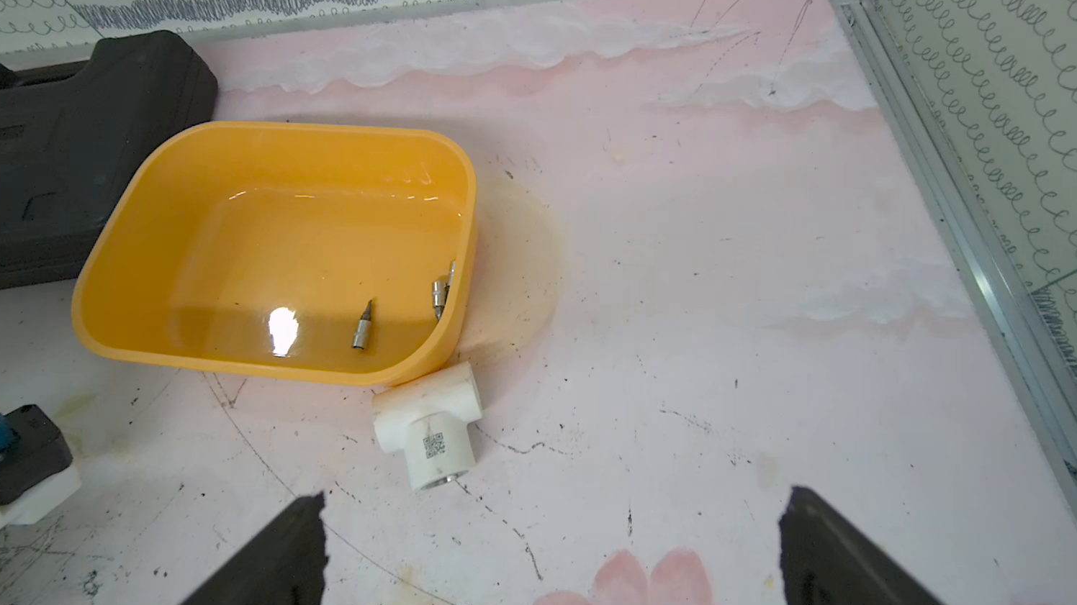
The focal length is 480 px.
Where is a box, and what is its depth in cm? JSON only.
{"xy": [281, 237], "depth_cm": 37.8}
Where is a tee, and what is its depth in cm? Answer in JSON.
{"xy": [432, 424], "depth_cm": 27.7}
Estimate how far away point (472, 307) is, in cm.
34.6
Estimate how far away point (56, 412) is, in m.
0.33
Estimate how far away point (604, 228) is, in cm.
36.6
